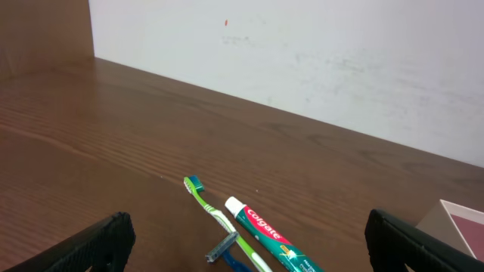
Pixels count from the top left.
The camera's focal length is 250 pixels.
[request] To get closer to the toothpaste tube, which way should the gripper slide sideways in the camera's view, right or left?
[reply] right
[request] To approach the toothpaste tube from its side facing toward the gripper, should you come in from the left or right, in the camera's view?
[reply] left
